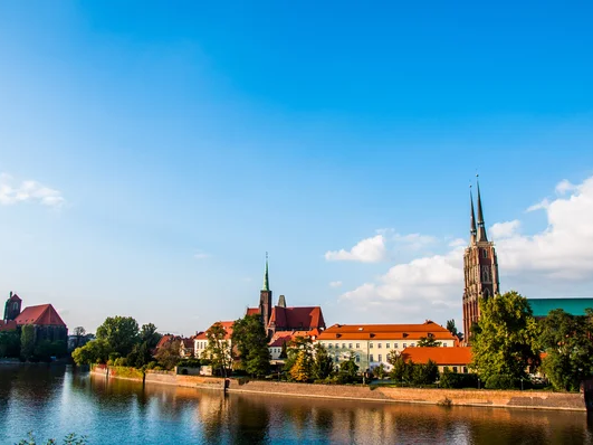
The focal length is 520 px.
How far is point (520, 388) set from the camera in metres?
60.3

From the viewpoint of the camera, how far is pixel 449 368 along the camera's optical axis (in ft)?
228

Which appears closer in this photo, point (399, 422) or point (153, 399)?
point (399, 422)

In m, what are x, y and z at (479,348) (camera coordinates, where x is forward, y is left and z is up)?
(64.67, -22.78, -15.65)

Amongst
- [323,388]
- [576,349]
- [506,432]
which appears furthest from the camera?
[323,388]

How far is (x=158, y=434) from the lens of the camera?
44.5m

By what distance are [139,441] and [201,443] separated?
5249mm

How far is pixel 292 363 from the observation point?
251 feet

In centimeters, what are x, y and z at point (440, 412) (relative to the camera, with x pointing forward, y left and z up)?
(5589, -1550, -2039)

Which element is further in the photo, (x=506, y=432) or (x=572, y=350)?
(x=572, y=350)

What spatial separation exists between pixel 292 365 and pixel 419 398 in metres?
20.7

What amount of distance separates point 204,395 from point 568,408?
4558 centimetres

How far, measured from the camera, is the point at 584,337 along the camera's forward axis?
58807 millimetres

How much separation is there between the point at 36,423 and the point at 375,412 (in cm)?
3395

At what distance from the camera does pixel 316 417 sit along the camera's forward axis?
52.3 metres

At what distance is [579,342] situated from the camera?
58332 millimetres

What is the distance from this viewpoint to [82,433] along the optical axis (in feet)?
146

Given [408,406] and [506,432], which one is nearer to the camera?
[506,432]

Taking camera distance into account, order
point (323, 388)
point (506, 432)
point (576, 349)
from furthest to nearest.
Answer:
point (323, 388) → point (576, 349) → point (506, 432)

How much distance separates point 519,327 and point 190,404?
41.5 meters

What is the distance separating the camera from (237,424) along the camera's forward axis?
48828 millimetres

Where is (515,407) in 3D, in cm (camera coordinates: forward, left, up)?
(5818, -2449, -2070)

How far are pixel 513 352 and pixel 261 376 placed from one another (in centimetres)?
3656
